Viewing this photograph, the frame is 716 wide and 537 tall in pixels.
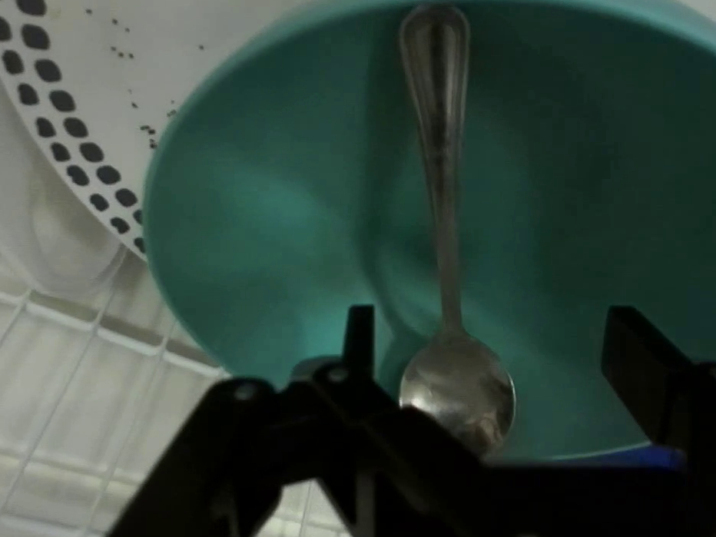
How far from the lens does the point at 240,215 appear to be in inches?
6.58

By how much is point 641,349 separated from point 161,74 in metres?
0.16

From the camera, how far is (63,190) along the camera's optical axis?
259mm

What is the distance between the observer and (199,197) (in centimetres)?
14.7

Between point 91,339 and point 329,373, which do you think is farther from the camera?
point 91,339

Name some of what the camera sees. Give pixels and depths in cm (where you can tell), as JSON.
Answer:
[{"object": "teal bowl", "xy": [256, 224], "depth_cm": 17.5}, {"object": "silver spoon", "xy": [449, 218]}]

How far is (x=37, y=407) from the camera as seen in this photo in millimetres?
282

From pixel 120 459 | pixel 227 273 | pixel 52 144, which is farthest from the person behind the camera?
pixel 120 459

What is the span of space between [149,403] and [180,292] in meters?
0.17

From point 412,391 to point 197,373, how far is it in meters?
0.17

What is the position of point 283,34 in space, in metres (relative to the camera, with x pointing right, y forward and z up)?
(-0.012, 0.095, 0.039)

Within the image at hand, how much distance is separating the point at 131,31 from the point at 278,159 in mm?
61

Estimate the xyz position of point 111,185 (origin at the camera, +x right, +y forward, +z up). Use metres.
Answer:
(-0.093, 0.218, 0.031)

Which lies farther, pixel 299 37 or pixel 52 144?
pixel 52 144

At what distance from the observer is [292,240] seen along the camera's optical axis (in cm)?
18.9

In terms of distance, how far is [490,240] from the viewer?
20.9 centimetres

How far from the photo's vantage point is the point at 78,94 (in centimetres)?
19.0

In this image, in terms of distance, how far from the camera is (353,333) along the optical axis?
14.2cm
